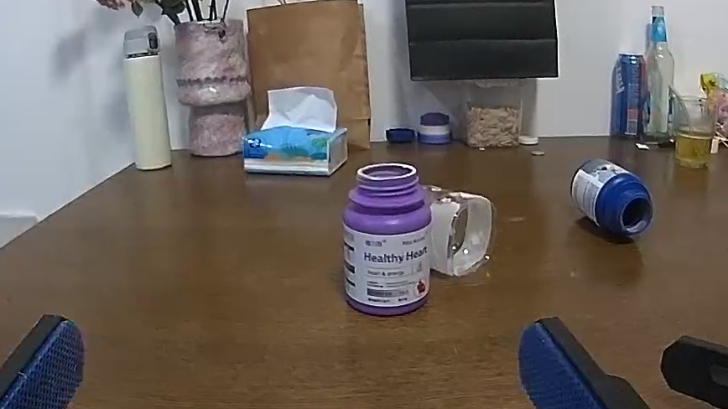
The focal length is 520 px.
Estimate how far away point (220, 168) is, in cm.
81.8
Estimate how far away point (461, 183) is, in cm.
66.0
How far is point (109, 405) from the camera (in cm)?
26.6
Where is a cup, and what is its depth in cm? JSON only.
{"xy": [463, 236], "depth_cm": 41.6}
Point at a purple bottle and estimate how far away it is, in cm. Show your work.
Location: (387, 240)
Edges: (342, 239), (429, 239)
Span in the image = 429 - 342 = 87 px
Physical span ≈ 6.0 cm
Distance from the camera = focal length × physical span / span in the image = 520 × 6.0 / 87 = 35.9 cm
